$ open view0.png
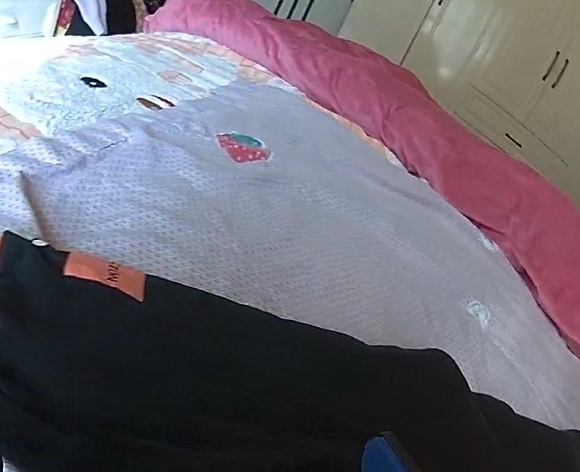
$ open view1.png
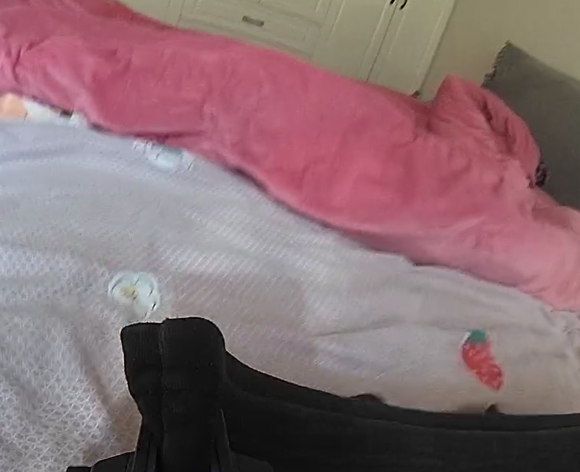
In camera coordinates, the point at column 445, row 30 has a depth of 2683 mm.
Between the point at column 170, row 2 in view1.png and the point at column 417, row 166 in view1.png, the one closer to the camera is the point at column 417, row 166 in view1.png.
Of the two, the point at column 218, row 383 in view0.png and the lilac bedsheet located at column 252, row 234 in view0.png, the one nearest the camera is the point at column 218, row 383 in view0.png.
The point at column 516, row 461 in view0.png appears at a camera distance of 262 mm.
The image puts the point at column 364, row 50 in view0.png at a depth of 1460 mm.
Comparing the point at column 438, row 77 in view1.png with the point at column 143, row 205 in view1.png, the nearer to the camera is the point at column 143, row 205 in view1.png.
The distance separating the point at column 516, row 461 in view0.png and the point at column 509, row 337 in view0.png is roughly 180 mm.
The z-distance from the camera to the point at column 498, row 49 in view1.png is 2815 mm.
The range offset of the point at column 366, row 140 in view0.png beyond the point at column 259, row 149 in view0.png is 260 mm.
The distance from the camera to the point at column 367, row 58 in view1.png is 2677 mm.
